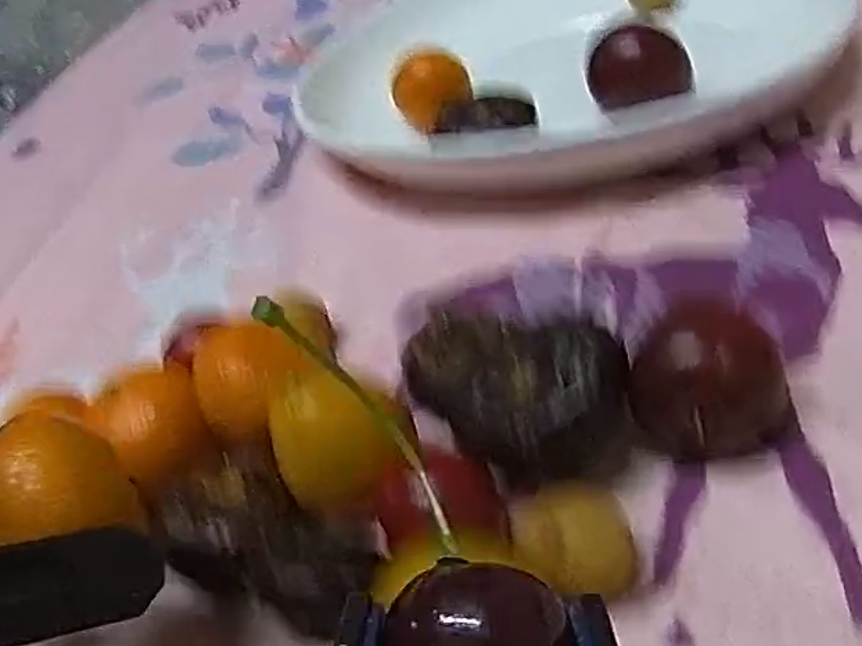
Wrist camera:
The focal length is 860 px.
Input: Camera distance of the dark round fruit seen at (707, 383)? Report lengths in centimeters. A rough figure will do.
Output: 19 cm, roughly.
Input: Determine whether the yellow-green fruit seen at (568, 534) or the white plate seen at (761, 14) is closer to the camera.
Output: Should be the yellow-green fruit.
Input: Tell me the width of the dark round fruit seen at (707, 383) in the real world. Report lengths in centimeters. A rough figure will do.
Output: About 4 cm.
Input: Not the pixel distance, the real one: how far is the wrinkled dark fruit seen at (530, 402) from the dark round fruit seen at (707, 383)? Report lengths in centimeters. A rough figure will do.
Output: ~4 cm
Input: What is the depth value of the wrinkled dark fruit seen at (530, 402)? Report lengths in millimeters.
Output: Looks like 197 mm.
